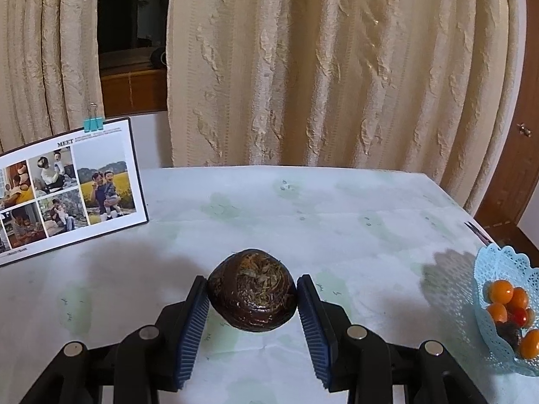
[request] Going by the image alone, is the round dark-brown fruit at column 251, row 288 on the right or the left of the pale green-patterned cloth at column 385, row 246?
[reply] left
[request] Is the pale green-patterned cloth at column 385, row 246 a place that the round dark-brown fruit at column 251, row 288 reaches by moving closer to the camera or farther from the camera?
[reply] farther
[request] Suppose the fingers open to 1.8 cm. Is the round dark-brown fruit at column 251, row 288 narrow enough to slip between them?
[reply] No.
